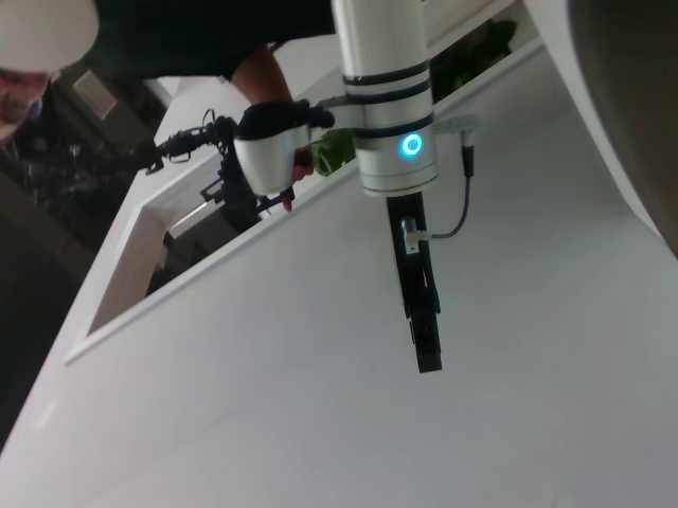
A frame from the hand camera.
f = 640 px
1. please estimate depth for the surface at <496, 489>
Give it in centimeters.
49.5 cm or so.
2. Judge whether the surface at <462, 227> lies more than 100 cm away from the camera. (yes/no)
no
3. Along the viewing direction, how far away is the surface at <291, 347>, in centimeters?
Maybe 78.4 cm.
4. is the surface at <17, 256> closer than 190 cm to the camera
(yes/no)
no
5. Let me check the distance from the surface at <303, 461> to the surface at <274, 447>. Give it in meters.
Roughly 0.051 m in a straight line.
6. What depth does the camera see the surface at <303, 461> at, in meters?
It's 0.638 m away.
